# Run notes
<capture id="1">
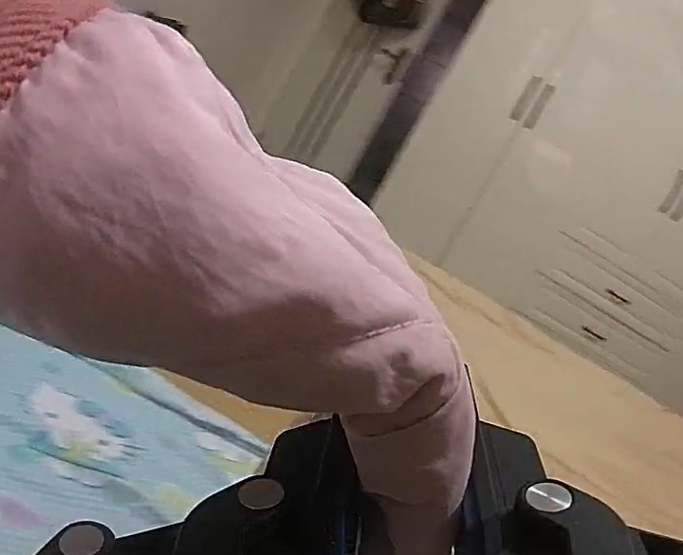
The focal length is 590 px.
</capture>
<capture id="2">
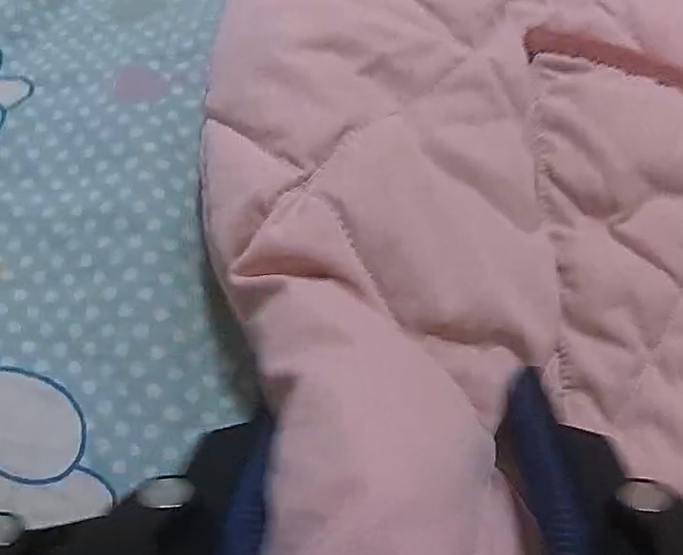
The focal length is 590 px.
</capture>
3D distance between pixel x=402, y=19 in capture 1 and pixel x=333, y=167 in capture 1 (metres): 0.8
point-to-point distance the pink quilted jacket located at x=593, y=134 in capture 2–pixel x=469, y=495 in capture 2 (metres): 0.1
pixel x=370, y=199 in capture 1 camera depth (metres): 2.7
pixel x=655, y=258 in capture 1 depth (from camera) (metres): 2.4
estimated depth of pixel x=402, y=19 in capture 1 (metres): 2.7
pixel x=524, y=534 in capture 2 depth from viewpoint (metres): 0.1
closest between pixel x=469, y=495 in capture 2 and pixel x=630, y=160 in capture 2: pixel x=469, y=495 in capture 2
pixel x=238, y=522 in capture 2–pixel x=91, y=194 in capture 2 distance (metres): 0.1
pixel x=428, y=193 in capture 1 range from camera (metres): 2.6
